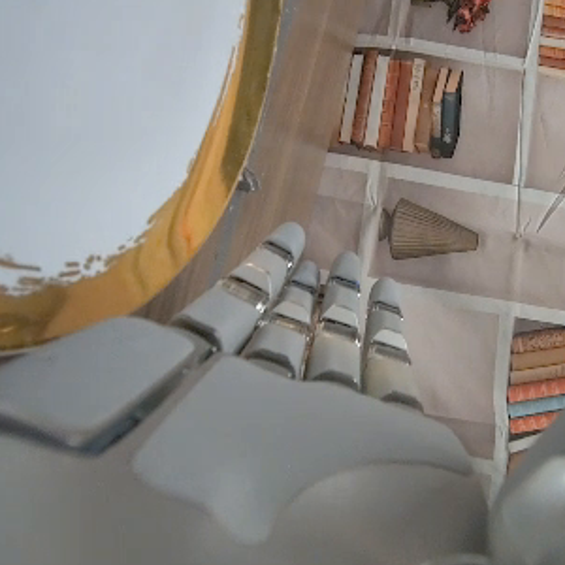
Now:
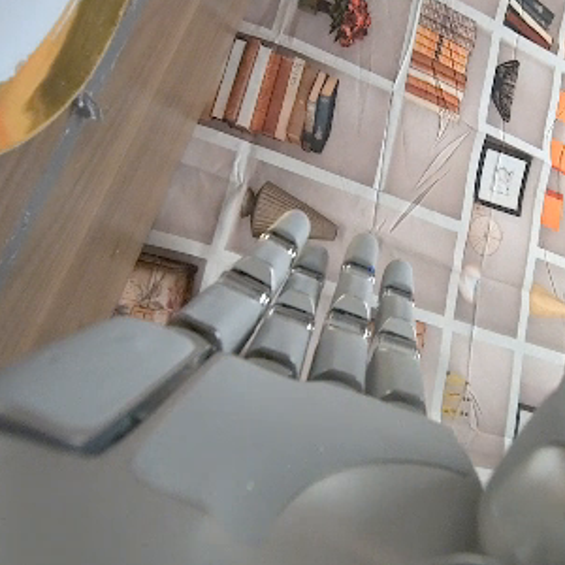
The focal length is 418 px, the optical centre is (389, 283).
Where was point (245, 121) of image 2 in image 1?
[372, 139]
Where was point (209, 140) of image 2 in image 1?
[341, 166]
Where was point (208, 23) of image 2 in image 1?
[331, 50]
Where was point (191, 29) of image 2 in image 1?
[318, 61]
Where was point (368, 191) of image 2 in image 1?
[507, 189]
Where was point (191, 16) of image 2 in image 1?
[318, 48]
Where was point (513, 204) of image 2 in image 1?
out of view
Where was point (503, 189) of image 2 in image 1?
out of view
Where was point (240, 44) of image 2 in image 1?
[357, 59]
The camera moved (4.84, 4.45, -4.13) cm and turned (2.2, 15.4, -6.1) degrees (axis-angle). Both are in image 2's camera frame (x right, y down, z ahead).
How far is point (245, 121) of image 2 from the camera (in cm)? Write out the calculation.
Same point in image 1: (372, 139)
Lens distortion: small, but non-square pixels can throw off triangulation
Depth by eye ≈ 60.4 cm
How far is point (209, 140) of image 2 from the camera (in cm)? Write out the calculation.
Same point in image 1: (341, 166)
Lens distortion: small, but non-square pixels can throw off triangulation
Depth by eye ≈ 58.3 cm
